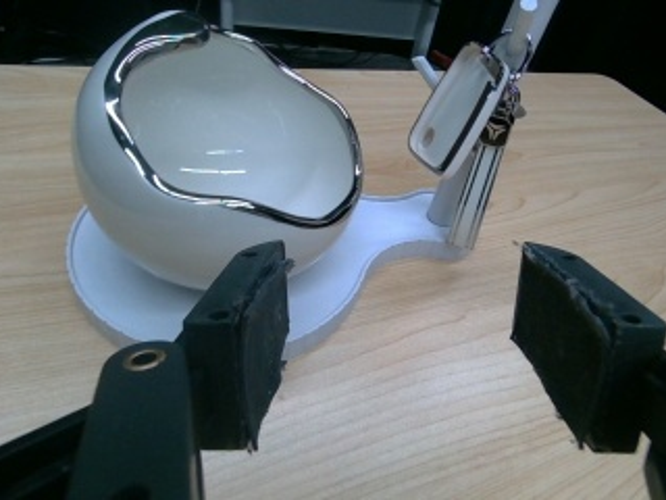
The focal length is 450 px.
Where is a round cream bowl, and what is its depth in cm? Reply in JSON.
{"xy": [217, 144], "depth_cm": 26.0}
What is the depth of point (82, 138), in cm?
17.7
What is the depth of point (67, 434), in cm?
6.1
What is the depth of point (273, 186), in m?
0.270
